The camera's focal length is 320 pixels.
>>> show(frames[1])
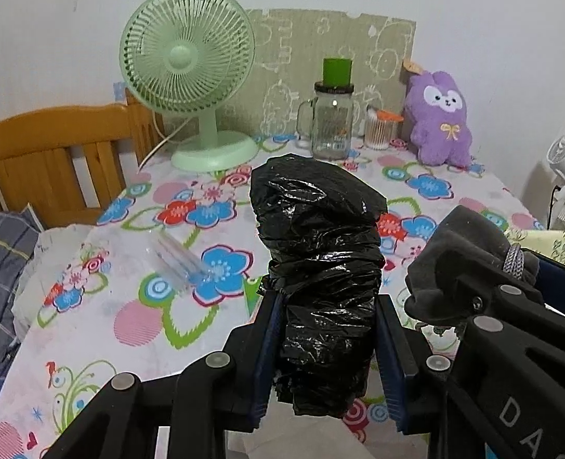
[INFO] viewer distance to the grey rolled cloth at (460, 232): 12.4 cm
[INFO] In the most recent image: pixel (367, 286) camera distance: 11.3 cm
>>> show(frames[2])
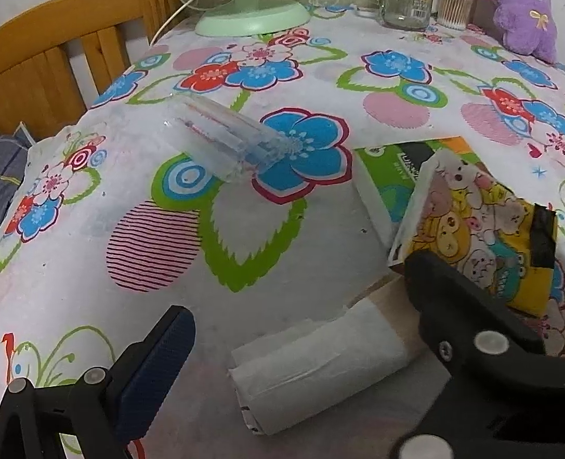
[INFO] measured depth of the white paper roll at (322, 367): 10.0 cm
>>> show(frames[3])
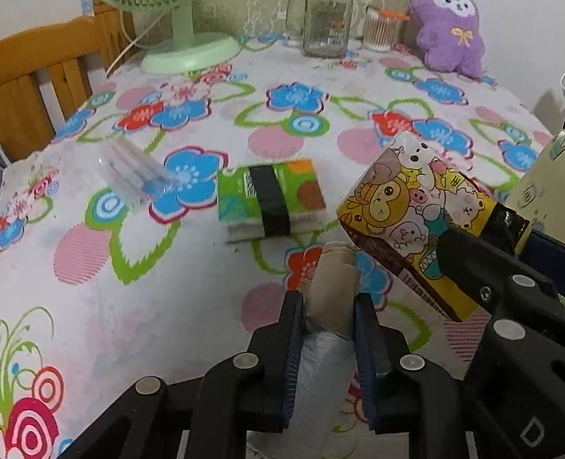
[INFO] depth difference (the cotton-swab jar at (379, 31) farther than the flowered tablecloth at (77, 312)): 28.3 cm
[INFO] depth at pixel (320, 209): 20.8 cm
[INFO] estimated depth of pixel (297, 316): 10.4 cm
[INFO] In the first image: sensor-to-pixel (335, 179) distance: 12.6 cm
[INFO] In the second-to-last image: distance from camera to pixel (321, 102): 23.5 cm
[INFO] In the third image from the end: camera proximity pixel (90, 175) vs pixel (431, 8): pixel (431, 8)
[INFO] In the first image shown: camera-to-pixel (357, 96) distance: 64.3 cm
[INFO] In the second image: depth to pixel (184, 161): 20.0 cm
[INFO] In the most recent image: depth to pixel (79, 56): 51.4 cm
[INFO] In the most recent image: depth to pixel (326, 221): 22.9 cm
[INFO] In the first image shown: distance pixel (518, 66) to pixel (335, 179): 79.1 cm
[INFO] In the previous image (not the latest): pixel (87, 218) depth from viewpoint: 17.5 cm
